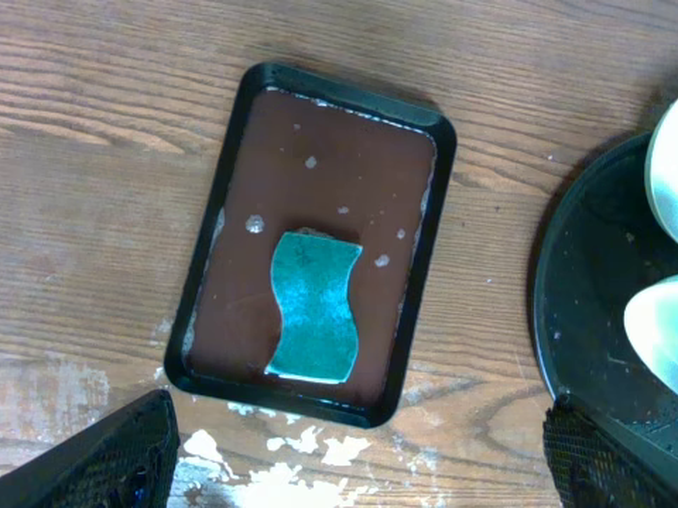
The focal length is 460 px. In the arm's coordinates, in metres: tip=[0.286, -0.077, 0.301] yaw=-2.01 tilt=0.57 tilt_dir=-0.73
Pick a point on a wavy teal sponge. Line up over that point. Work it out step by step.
Wavy teal sponge: at (318, 309)
Going straight down, the gripper lands at: (295, 325)
Gap right in the picture ~ 0.018 m
Gap up in the picture ~ 0.014 m
Picture right, in the arm's axes = (cos(yaw), sin(yaw)) = (cos(-2.01), sin(-2.01)) = (-0.425, -0.905)
Picture up, in the arm's axes = (-sin(yaw), cos(yaw)) = (0.905, -0.425)
Move = gap right * picture right + gap up * picture up = 0.018 * (-0.425, -0.905) + 0.014 * (0.905, -0.425) = (0.005, -0.022) m
Target = tip + move = (0.286, -0.077) + (0.005, -0.022) = (0.291, -0.099) m
Length of the move = sqrt(0.005**2 + (-0.022)**2) = 0.023 m
Lined up to begin with (within 0.02 m)? 0.023 >= 0.02, so no
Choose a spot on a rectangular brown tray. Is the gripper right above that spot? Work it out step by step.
Rectangular brown tray: at (233, 199)
Going straight down, the gripper lands at: (295, 325)
Gap right in the picture ~ -0.055 m
Gap up in the picture ~ 0.107 m
Picture right, in the arm's axes = (cos(yaw), sin(yaw)) = (cos(-2.01), sin(-2.01)) = (-0.425, -0.905)
Picture up, in the arm's axes = (-sin(yaw), cos(yaw)) = (0.905, -0.425)
Move = gap right * picture right + gap up * picture up = -0.055 * (-0.425, -0.905) + 0.107 * (0.905, -0.425) = (0.120, 0.004) m
Target = tip + move = (0.286, -0.077) + (0.120, 0.004) = (0.406, -0.073) m
Length of the move = sqrt(0.120**2 + 0.004**2) = 0.120 m
Lined up (within 0.02 m)? 0.120 >= 0.02, so no
